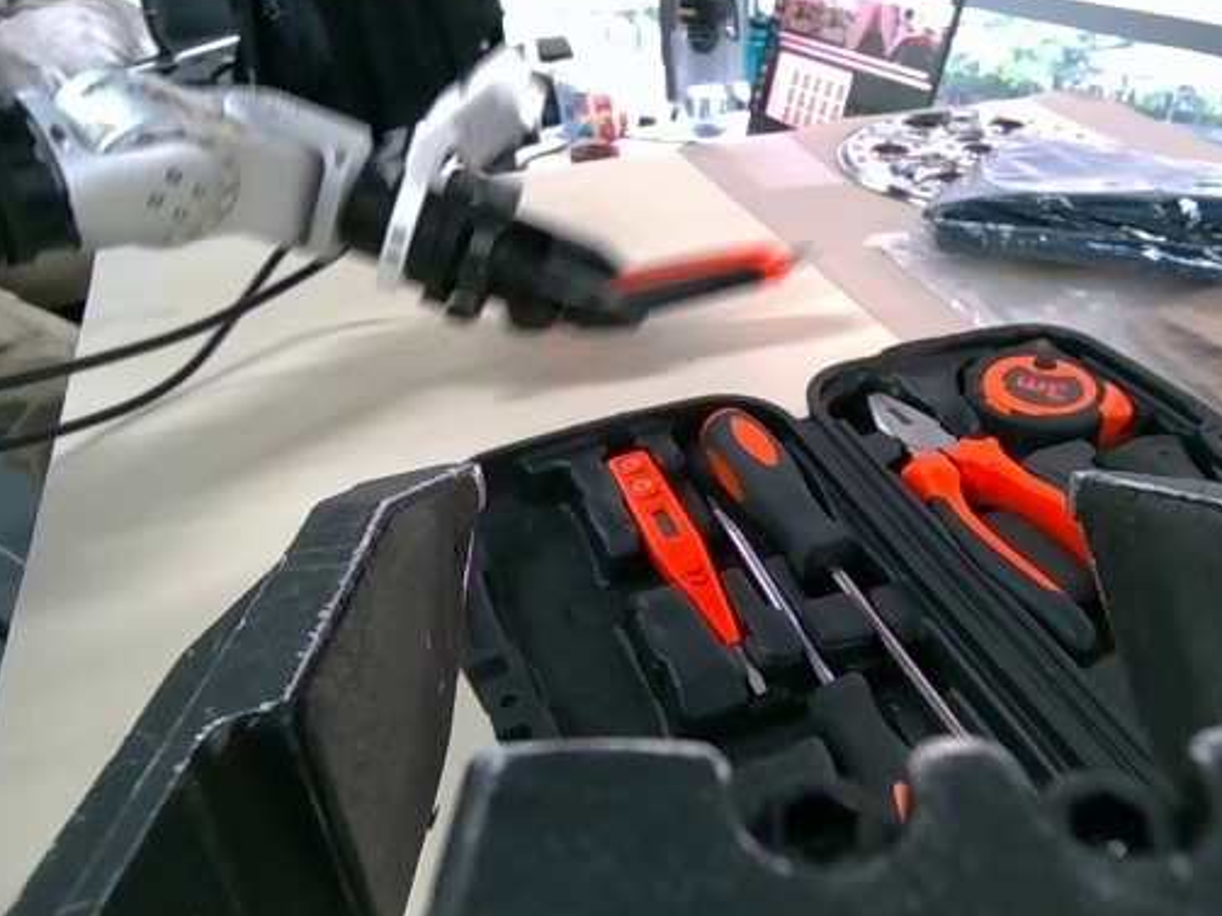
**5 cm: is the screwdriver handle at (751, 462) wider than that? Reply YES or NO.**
NO.

